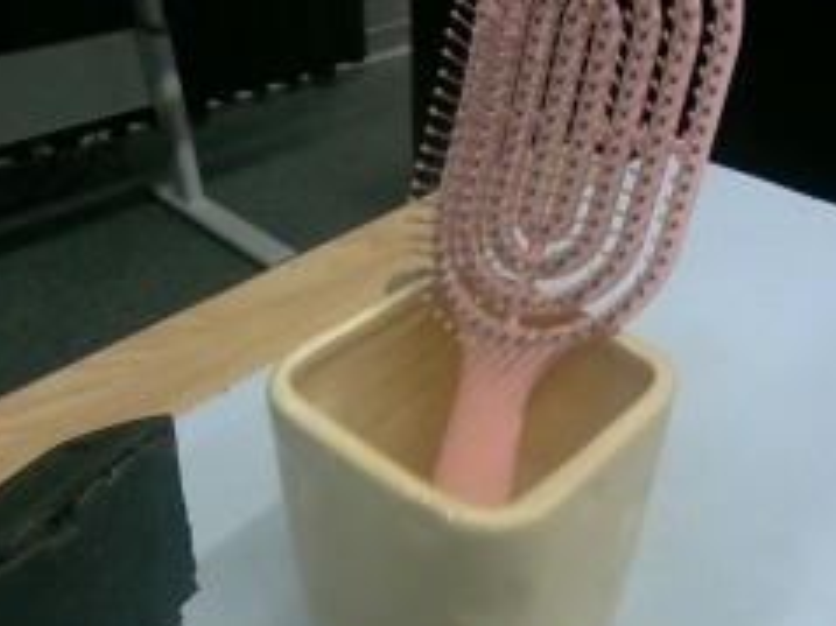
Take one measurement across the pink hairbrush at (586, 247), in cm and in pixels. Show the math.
True size ~ 6.2 cm
Endpoints: (439, 216), (672, 266)
Apparent size = sqrt((672 - 439)**2 + (266 - 216)**2) = 238 px
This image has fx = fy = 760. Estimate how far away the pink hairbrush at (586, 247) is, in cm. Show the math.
Distance from the camera = focal length * true size / apparent size = 760 * 6.2 / 238 = 19.8 cm
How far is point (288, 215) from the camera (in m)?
1.76
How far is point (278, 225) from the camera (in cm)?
172.0
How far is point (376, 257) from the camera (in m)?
0.48
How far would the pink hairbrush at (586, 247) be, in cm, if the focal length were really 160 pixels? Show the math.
Distance from the camera = focal length * true size / apparent size = 160 * 6.2 / 238 = 4.2 cm
